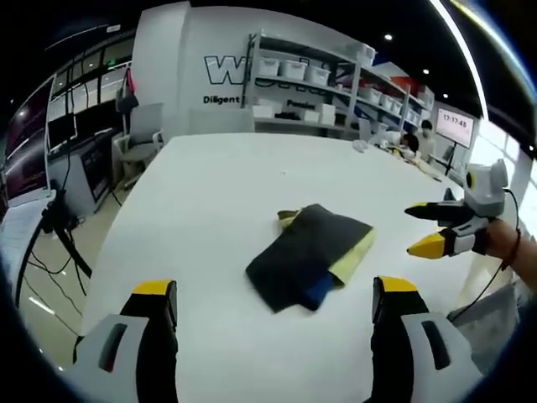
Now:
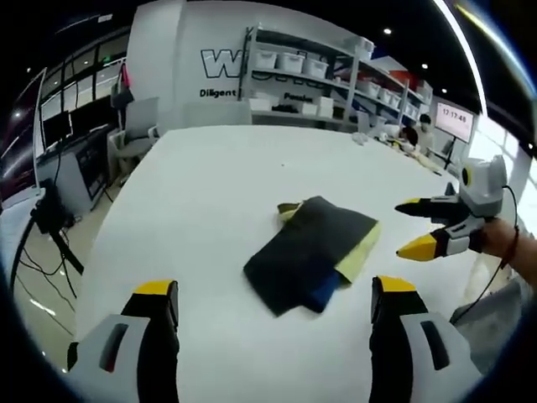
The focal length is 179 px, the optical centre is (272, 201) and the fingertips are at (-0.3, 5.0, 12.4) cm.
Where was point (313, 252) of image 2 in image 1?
[308, 255]
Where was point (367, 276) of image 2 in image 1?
[362, 278]
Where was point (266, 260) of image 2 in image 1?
[266, 263]
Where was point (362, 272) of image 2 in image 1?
[356, 274]
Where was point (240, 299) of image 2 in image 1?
[242, 299]
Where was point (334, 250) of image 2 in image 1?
[328, 254]
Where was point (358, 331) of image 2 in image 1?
[357, 330]
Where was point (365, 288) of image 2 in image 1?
[359, 289]
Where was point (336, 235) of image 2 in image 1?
[331, 240]
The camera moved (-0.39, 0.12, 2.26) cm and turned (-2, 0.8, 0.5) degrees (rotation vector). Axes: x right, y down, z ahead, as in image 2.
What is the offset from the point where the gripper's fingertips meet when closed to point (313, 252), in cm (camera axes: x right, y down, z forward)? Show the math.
Match in image 1: (308, 255)
Lens distortion: small
Corrected for the turn = (308, 255) rotated by (2, -0.8, -0.5) degrees = (306, 248)
Shift in x = 306 - 313 = -7 px, too small to triangulate
Depth by eye: about 22.8 cm
Right of the camera: about 5.5 cm
Down from the camera: about 6.8 cm
Offset = (right, down, depth) - fingertips = (5.5, 6.8, 22.8) - (-0.3, 5.0, 12.4) = (5.8, 1.8, 10.4) cm
Between the fingers? no
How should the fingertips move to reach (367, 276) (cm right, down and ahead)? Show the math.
Match in image 1: (362, 278)
Lens distortion: too large to triangulate
Depth by eye: about 24.1 cm
Right of the camera: about 15.6 cm
Down from the camera: about 12.3 cm
Offset = (right, down, depth) - fingertips = (15.6, 12.3, 24.1) - (-0.3, 5.0, 12.4) = (15.9, 7.3, 11.7) cm
Between the fingers? no
